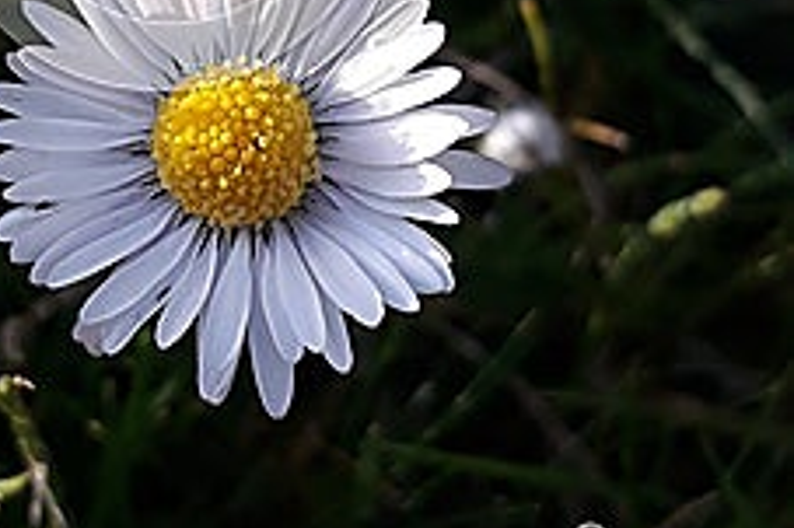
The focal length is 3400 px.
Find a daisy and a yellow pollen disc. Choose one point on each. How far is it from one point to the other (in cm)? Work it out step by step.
Daisy: pixel (232, 138), depth: about 16.1 cm
Yellow pollen disc: pixel (236, 145), depth: about 16.1 cm
Offset across the image: about 0.0 cm
Depth offset = 16.1 - 16.1 = 0.0 cm
Straight-line distance = sqrt(offset across the image^2 + depth offset^2) = sqrt(0.0^2 + 0.0^2) = 0.0 cm
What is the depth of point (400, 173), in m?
0.157
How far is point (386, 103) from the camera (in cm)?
15.7
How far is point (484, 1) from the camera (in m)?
0.219
